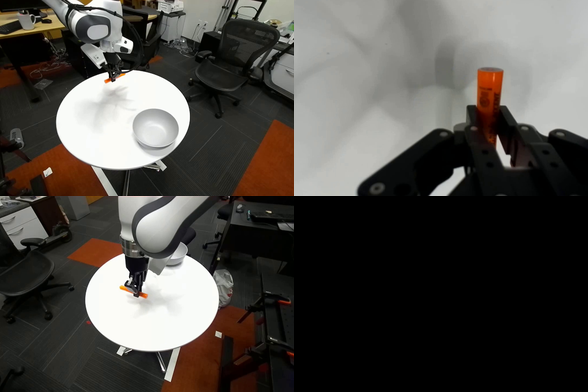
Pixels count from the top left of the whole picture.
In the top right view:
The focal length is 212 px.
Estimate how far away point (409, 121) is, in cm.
23.6
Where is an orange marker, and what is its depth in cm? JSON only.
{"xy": [489, 89], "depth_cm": 15.3}
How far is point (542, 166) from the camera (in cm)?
8.8
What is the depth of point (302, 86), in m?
0.205
